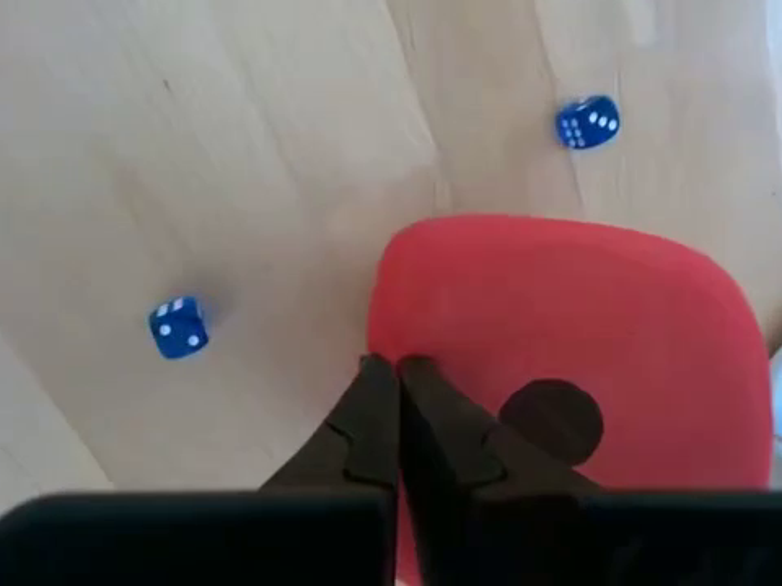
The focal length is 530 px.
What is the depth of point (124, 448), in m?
0.17
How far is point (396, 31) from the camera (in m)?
0.16
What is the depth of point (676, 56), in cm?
18.7
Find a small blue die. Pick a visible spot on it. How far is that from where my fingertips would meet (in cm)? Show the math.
Where the fingertips would meet: pixel (400, 380), depth ~ 10.9 cm
Small blue die: pixel (176, 318), depth ~ 14.9 cm
Ahead = object depth - fingertip depth = 14.9 - 10.9 = 4.0 cm
Right of the fingertips ~ -5.9 cm
Down from the fingertips ~ -1.1 cm
Distance = sqrt(ahead**2 + right**2 + down**2) = sqrt(4.0**2 + (-5.9)**2 + (-1.1)**2) = 7.2 cm
